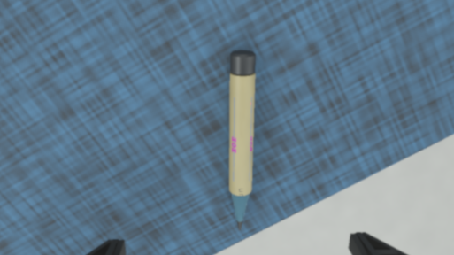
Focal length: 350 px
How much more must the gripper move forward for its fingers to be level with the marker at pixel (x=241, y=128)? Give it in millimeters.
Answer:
60mm
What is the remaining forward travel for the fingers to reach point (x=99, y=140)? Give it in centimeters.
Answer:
7.1cm
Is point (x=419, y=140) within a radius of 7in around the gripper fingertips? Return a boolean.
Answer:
true
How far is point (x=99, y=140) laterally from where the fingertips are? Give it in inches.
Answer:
2.9in to the left
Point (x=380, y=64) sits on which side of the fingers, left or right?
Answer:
right
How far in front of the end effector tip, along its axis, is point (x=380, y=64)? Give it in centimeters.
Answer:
7.5cm
